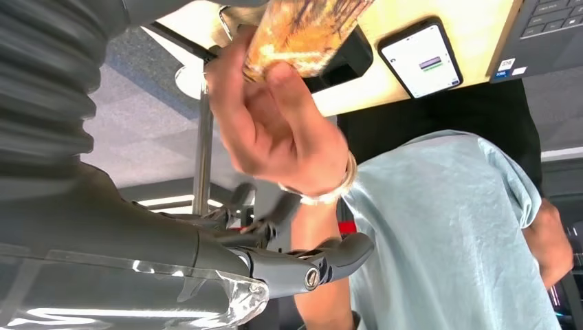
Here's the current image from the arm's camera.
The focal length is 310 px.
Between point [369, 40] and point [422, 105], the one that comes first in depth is point [369, 40].
